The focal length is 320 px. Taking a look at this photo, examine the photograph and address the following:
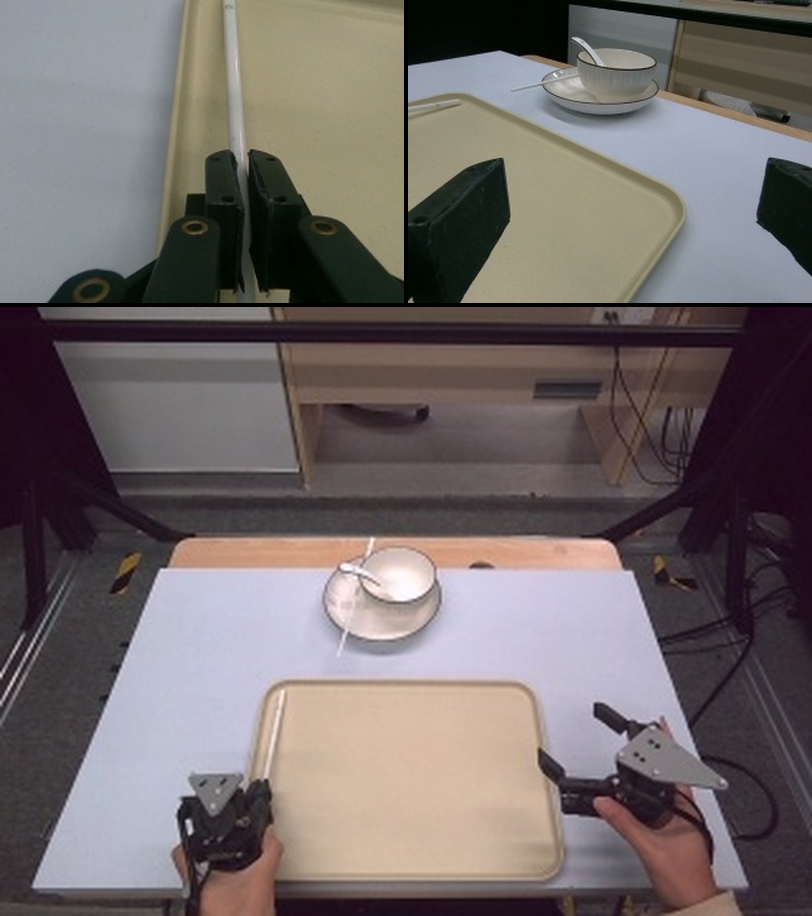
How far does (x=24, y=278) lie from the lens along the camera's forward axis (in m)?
0.10

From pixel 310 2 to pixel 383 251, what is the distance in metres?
0.17

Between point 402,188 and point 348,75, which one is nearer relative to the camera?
point 402,188

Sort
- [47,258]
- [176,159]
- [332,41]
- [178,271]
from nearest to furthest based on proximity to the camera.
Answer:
1. [178,271]
2. [47,258]
3. [176,159]
4. [332,41]

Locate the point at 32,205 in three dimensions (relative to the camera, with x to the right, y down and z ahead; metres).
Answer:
(-0.062, 0.020, 0.116)

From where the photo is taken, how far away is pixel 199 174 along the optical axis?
5.09 inches

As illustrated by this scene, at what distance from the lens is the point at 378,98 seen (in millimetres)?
172

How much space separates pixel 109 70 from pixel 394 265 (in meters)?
0.15

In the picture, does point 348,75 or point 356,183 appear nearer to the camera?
point 356,183

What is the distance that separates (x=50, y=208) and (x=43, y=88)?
0.199 ft

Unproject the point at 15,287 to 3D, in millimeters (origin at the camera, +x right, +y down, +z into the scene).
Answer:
(-60, 43, 101)

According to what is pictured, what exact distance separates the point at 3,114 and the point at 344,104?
0.531 ft

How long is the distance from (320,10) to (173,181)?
16.2cm

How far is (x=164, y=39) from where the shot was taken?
6.98 inches

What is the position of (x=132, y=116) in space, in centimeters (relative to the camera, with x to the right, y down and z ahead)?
(-3.1, -1.6, 14.5)

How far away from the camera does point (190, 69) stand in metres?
0.16

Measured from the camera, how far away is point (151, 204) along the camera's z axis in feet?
0.40

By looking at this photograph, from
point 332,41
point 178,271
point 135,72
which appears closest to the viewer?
point 178,271

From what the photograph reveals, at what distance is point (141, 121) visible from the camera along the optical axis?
0.471ft

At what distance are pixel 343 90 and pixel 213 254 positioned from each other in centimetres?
14.2

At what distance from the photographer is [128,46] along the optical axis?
0.17 m

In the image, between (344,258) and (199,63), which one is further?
(199,63)

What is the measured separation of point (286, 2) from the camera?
21.0cm
